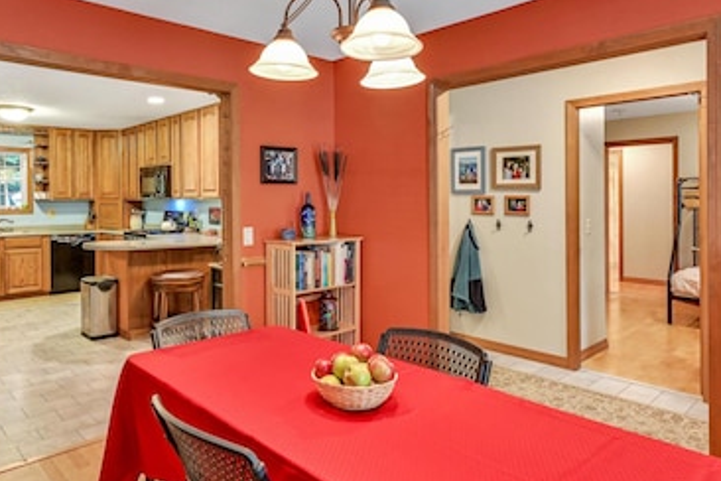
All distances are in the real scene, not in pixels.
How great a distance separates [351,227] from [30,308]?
4.65 m

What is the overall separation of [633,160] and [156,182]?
6.84 metres

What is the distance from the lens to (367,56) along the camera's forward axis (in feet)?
5.49

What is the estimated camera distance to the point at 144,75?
2.91m

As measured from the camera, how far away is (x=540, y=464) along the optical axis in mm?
1293

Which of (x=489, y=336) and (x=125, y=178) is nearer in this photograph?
(x=489, y=336)

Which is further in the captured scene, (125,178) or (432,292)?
(125,178)

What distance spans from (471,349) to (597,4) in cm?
186

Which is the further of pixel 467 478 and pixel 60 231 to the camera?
pixel 60 231

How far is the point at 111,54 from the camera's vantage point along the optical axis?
2.76 metres

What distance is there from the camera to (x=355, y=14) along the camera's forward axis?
1.98 meters

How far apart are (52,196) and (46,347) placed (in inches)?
133

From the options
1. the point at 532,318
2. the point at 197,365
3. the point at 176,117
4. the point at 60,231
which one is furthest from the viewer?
the point at 60,231

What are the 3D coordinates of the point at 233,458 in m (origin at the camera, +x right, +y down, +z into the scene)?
(-0.29, 0.49, 1.20)

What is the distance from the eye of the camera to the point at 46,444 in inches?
115

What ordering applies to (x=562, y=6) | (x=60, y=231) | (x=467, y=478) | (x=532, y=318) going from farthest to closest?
(x=60, y=231) > (x=532, y=318) > (x=562, y=6) > (x=467, y=478)

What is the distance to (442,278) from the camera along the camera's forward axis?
3.49 m

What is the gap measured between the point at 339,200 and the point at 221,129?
107 cm

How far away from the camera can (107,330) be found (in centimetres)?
499

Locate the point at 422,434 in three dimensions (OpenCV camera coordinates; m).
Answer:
(0.16, 0.50, 1.43)

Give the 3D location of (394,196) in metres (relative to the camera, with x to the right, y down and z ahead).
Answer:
(0.23, -0.32, 3.62)

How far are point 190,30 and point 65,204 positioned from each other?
5.78 m

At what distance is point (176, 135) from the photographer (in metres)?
6.14
